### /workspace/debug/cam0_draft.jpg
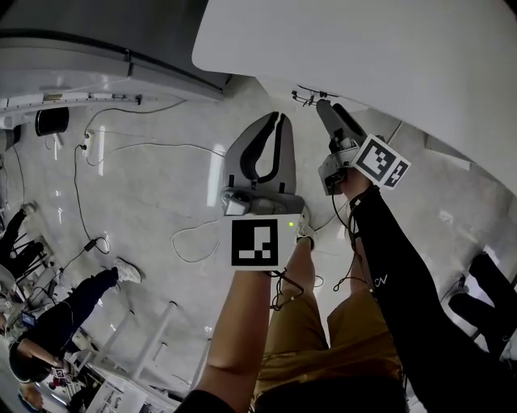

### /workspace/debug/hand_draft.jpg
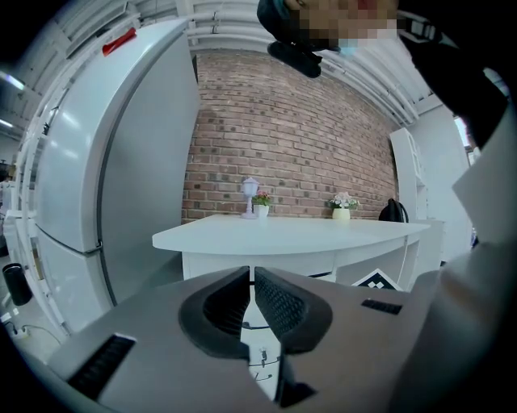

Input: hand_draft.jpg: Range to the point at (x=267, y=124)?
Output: 80 cm
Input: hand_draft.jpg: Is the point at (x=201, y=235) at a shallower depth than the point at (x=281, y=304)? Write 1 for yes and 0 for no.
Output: 0
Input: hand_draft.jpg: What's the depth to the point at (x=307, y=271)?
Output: 23 cm
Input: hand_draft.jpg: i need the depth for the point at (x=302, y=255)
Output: 22 cm
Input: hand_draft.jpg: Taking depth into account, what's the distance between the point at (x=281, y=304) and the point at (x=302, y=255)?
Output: 17 cm
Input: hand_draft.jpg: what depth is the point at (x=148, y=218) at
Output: 34 cm
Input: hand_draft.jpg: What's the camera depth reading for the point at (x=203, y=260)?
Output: 19 cm
